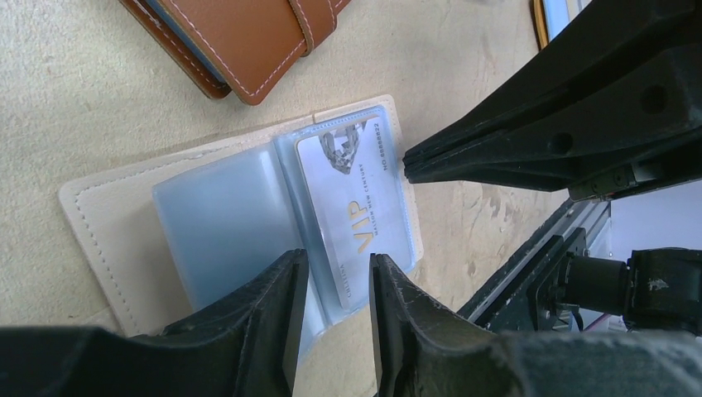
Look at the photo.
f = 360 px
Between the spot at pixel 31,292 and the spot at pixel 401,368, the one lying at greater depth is the spot at pixel 31,292.
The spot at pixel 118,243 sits 12cm from the camera.
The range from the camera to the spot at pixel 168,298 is 13cm.
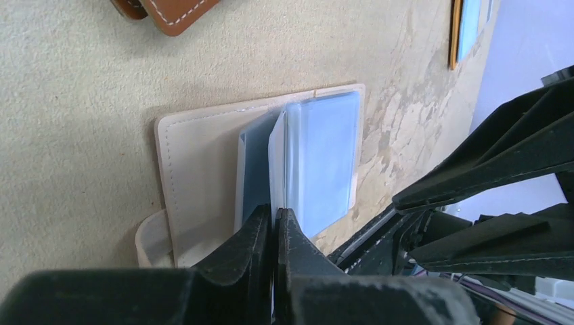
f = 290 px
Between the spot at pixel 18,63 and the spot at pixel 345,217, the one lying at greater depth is the spot at pixel 345,217.
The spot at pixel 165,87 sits 11cm from the camera.
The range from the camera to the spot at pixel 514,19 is 53cm.
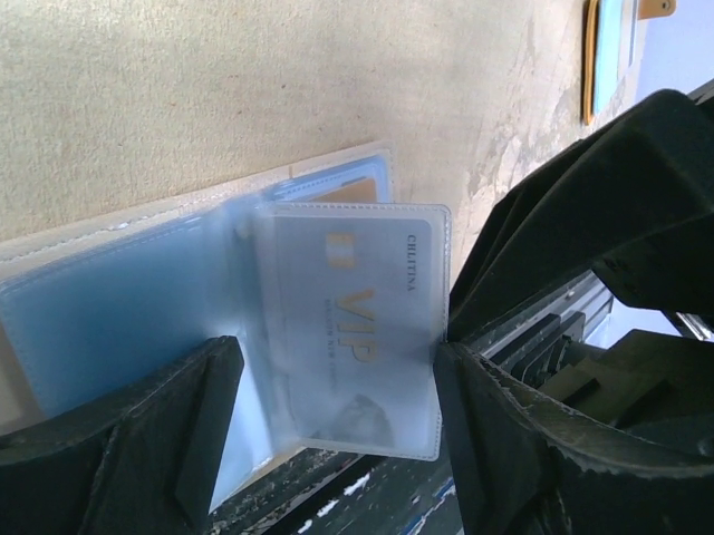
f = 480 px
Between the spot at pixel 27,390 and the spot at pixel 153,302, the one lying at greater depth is the spot at pixel 153,302.
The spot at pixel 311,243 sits 15cm from the camera.
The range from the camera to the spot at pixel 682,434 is 12cm.
